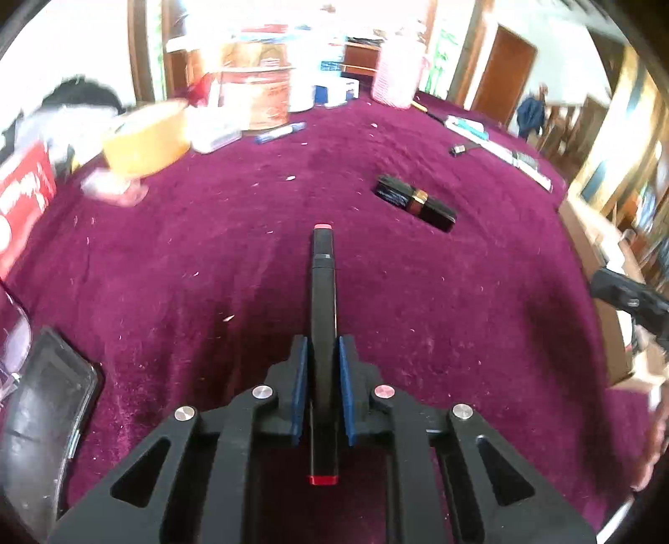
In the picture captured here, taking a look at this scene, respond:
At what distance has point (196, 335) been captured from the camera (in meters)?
0.123

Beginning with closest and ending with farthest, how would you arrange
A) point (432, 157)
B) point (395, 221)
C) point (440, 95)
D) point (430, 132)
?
point (395, 221)
point (432, 157)
point (430, 132)
point (440, 95)

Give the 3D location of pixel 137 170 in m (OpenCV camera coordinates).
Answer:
(-0.183, -0.104, 0.194)

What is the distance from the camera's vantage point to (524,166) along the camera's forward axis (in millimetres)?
351

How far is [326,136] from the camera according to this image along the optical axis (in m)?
0.269

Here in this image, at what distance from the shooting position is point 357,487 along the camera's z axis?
88 millimetres

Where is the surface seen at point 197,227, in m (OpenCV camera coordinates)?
(-0.088, -0.034, 0.168)

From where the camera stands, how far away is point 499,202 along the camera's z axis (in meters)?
0.250

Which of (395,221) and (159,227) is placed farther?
(395,221)

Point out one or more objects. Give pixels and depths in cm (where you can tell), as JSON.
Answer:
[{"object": "blue marker", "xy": [281, 133], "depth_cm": 25.3}, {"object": "gold band", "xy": [416, 203]}, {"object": "black marker", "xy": [323, 318], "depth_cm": 12.5}, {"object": "maroon tablecloth", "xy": [209, 260], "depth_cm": 15.2}]

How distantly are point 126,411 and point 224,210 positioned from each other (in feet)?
0.496

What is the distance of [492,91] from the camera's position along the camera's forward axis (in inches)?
115.91

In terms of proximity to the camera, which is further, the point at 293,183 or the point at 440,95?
the point at 440,95

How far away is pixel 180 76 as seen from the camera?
894 millimetres

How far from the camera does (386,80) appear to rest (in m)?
0.354

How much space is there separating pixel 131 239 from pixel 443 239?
244mm

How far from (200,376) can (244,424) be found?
6.1 cm

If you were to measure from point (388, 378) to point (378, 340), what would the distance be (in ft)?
0.072
